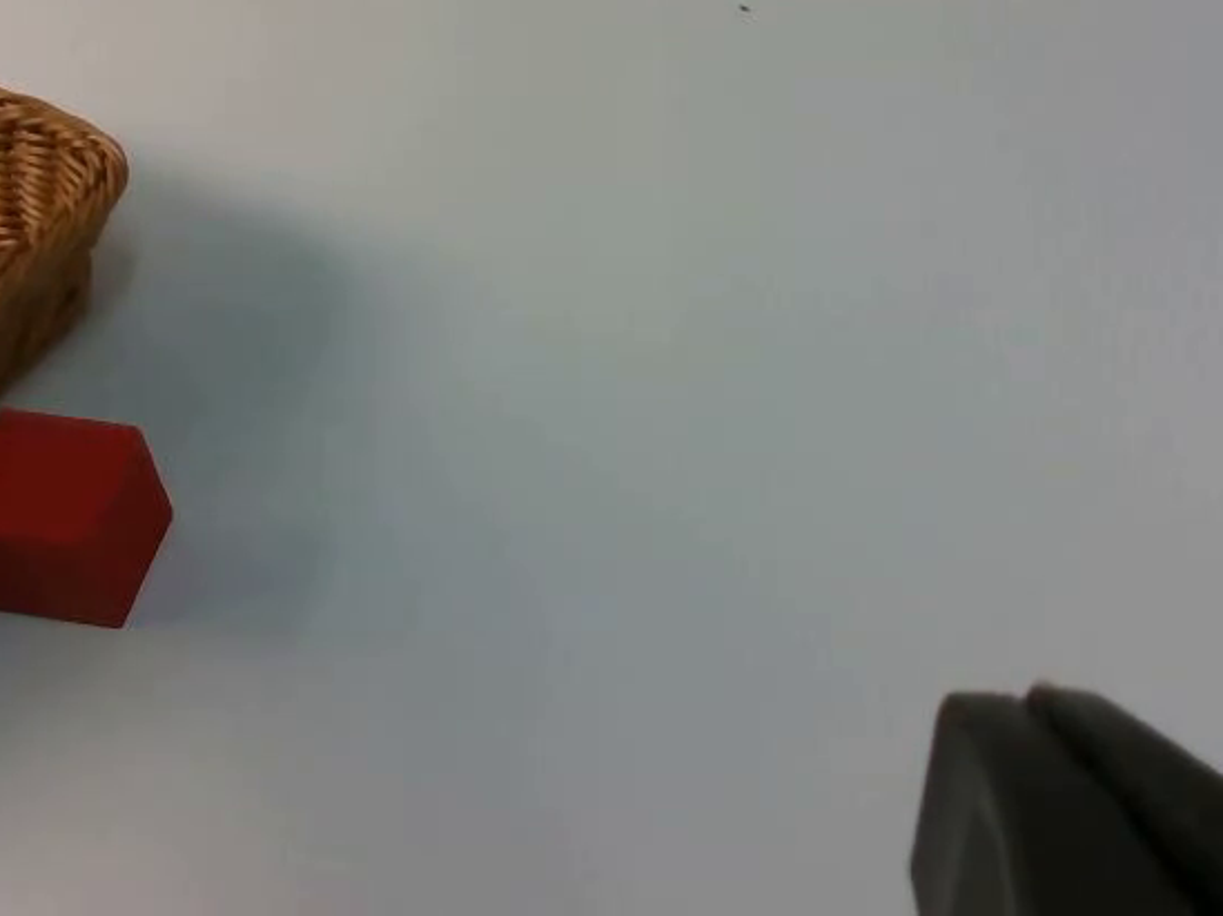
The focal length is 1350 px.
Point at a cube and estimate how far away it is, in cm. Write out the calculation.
Location: (56, 515)
Endpoints: (38, 615), (69, 417)
Span in the image = √((69 − 38)² + (615 − 417)²) = 200 px
True span ≈ 6.7 cm
Distance = focal length × true span / span in the image = 1350 × 6.7 / 200 = 45.2 cm
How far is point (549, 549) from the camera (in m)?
0.464
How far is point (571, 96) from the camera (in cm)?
62.6
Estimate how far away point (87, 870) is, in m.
0.399
